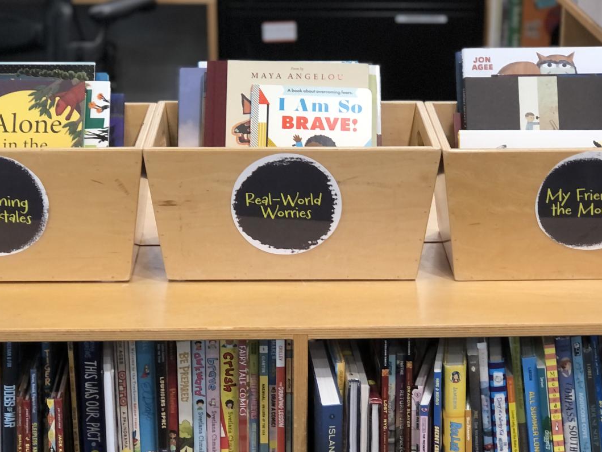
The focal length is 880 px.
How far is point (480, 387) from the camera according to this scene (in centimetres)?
131

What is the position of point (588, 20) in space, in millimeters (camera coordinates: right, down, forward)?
(709, -508, 2176)

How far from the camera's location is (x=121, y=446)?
134cm

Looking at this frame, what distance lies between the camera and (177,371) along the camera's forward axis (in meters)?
1.32

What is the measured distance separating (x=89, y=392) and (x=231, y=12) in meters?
2.48

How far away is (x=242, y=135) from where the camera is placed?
1322 millimetres

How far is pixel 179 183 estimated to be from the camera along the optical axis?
1.21 m

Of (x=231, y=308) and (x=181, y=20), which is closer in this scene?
(x=231, y=308)

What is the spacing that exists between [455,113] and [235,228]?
1.46ft

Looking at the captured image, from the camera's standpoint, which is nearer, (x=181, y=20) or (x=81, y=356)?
(x=81, y=356)

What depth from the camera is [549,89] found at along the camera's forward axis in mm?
1346

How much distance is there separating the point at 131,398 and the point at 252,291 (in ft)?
0.83

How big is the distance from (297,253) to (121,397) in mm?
346

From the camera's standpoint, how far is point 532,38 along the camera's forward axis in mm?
3340

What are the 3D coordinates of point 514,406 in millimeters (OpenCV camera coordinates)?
(319, 269, 1317)

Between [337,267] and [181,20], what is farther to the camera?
[181,20]

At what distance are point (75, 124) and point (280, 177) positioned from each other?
326mm

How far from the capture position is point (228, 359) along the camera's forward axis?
1.31 metres

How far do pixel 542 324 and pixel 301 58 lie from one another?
2.57 m

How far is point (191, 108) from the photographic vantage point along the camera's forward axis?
1389 millimetres

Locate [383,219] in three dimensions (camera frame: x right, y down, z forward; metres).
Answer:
(0.12, -0.01, 1.24)
